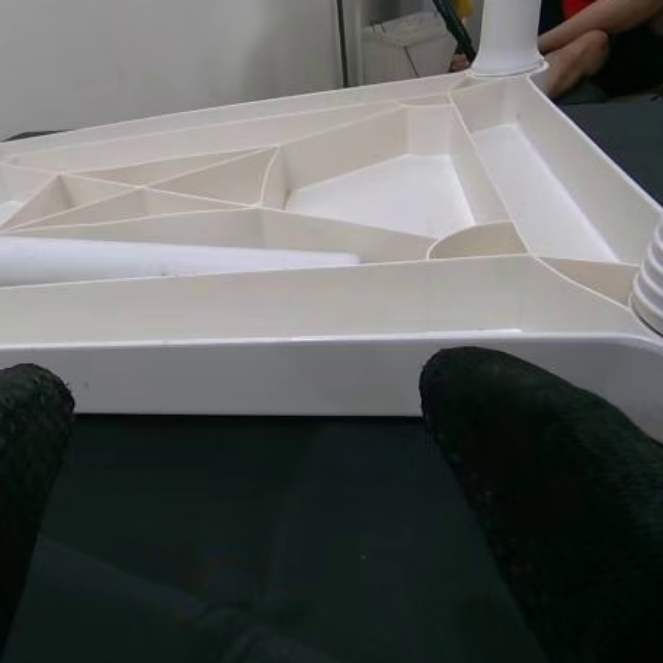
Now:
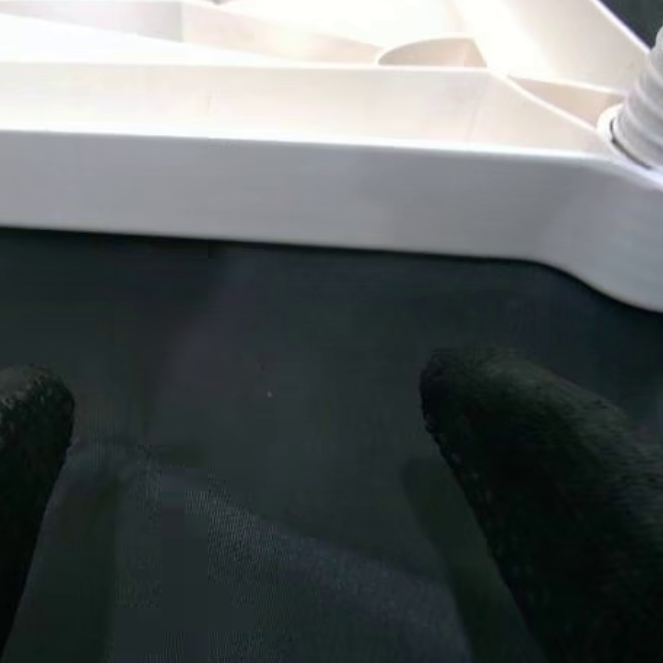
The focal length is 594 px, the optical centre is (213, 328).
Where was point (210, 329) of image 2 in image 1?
[308, 492]
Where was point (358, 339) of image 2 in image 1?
[442, 496]
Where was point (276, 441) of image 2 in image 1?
[377, 597]
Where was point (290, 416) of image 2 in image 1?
[387, 573]
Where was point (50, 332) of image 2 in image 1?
[172, 501]
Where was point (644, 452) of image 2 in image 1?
on the gripper
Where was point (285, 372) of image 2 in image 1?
[379, 531]
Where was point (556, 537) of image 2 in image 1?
on the gripper
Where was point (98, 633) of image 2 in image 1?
out of view
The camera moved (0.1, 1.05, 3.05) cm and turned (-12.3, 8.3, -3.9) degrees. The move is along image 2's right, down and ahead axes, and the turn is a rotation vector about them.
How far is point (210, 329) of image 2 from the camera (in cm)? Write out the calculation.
Same point in image 1: (308, 492)
Lens distortion: small
Without the rotation = (308, 492) rotated by (12.3, -8.3, 3.9) degrees = (213, 362)
Parallax in y = 362 - 329 = 33 px
Pixels from centre = 362 - 328 = 34 px
Depth = (focal length × move down - pixels from centre × move ahead) / parallax = (594 × 1.05 - 34 × 3.05) / 33 = (623.7 - 103.7) / 33 = 520 / 33 = 15.8 cm
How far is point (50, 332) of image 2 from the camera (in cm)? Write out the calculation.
Same point in image 1: (172, 501)
Lens distortion: small
Without the rotation = (172, 501) rotated by (12.3, -8.3, 3.9) degrees = (80, 365)
Parallax in y = 365 - 332 = 33 px
Pixels from centre = 365 - 328 = 37 px
Depth = (focal length × move down - pixels from centre × move ahead) / parallax = (594 × 1.05 - 37 × 3.05) / 33 = (623.7 - 112.85) / 33 = 510.85 / 33 = 15.5 cm
